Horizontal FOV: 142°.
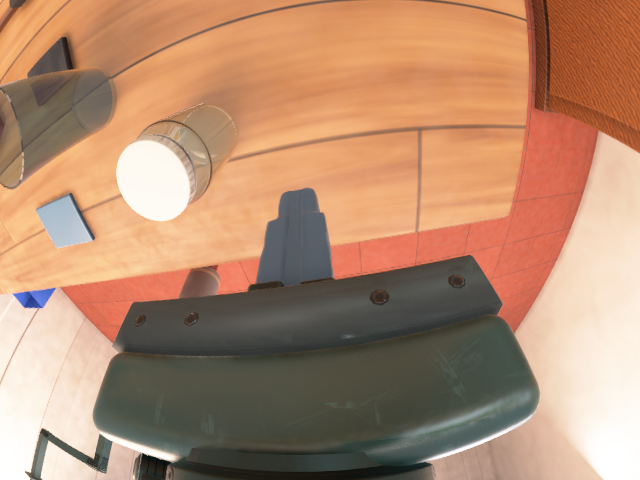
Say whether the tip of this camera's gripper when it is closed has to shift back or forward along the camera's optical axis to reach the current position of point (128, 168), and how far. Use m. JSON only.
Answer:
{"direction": "back", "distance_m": 0.027}

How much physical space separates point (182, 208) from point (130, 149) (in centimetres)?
5.0

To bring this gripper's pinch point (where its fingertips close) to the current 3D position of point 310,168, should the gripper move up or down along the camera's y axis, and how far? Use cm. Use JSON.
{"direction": "up", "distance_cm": 4.9}

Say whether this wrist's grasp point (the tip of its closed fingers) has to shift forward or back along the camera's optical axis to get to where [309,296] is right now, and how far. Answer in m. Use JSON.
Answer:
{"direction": "back", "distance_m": 0.087}

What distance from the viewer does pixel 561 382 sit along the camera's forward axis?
4.372 feet

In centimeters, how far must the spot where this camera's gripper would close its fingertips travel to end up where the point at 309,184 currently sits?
11.4

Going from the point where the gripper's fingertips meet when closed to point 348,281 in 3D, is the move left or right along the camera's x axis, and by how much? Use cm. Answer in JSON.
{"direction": "right", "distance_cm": 1.9}

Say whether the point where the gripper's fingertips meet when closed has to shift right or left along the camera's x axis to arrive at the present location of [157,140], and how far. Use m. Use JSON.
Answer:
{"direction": "left", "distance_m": 0.080}

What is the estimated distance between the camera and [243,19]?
0.515 feet

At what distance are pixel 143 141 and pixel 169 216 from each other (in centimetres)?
5.1

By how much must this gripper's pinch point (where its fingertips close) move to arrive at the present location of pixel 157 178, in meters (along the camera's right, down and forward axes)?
(-0.085, -0.016, -0.020)

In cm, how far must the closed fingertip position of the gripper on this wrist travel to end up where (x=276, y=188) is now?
11.8

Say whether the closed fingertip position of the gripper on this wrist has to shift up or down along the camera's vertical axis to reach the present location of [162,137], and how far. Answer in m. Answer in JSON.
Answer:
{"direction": "up", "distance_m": 0.038}

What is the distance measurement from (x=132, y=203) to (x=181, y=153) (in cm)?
5.2

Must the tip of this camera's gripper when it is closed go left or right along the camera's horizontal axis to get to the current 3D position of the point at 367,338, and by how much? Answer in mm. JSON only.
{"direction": "right", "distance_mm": 22}

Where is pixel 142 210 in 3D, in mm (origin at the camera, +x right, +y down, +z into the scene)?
(-117, -19, 142)

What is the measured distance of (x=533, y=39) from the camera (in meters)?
0.640

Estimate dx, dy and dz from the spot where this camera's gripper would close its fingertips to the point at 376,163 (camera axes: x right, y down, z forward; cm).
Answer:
(6.8, -5.6, 9.7)

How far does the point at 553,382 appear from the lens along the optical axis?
1442 millimetres

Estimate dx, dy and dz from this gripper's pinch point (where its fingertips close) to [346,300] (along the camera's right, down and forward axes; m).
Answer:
(0.018, 0.036, -0.090)
